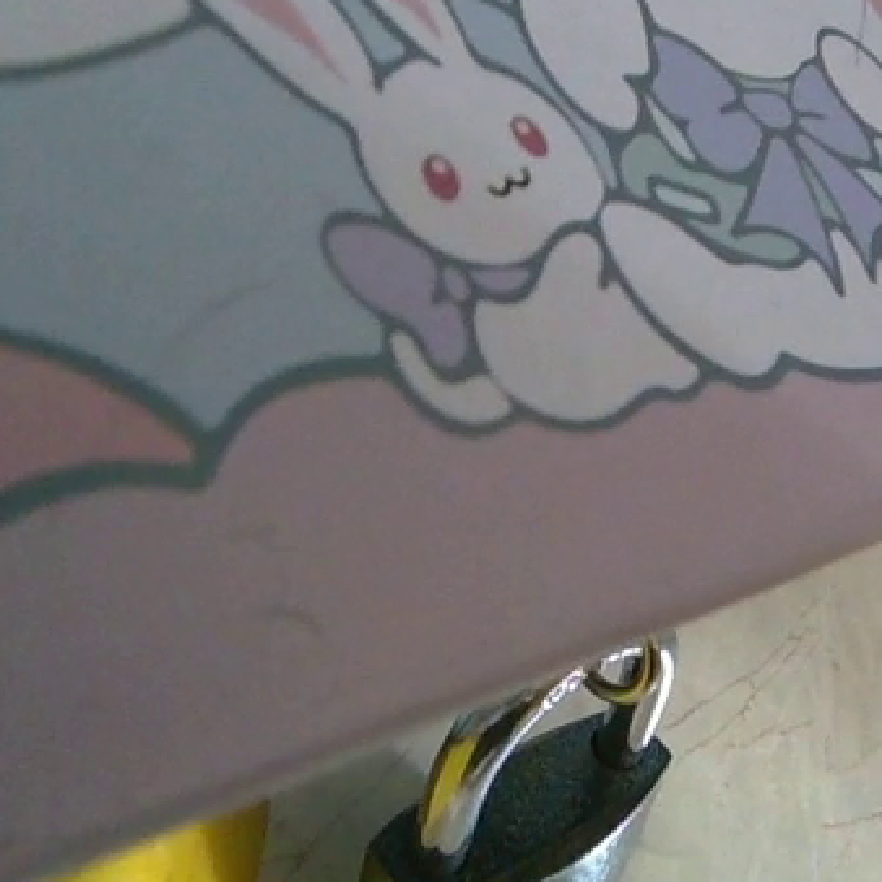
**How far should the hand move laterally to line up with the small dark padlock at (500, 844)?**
0.9 cm left

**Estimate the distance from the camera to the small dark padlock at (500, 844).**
9.3 cm

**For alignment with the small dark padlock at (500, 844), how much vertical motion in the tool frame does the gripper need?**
0.7 cm down

